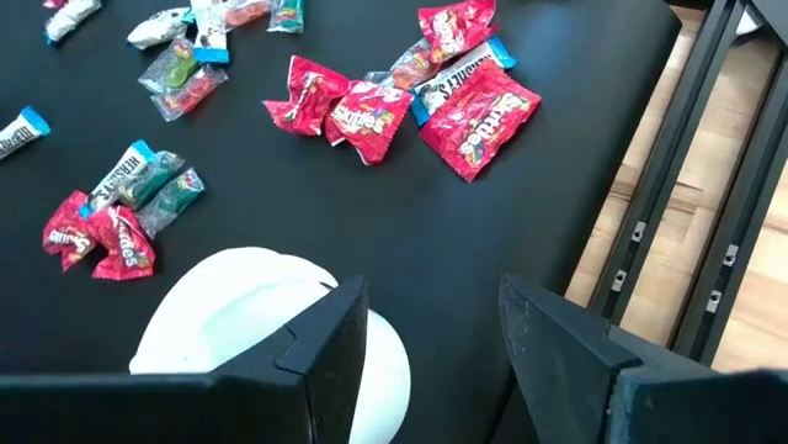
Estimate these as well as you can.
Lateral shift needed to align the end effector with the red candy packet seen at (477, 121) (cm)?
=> right: 5 centimetres
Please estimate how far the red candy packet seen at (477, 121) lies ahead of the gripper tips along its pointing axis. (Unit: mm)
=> 225 millimetres
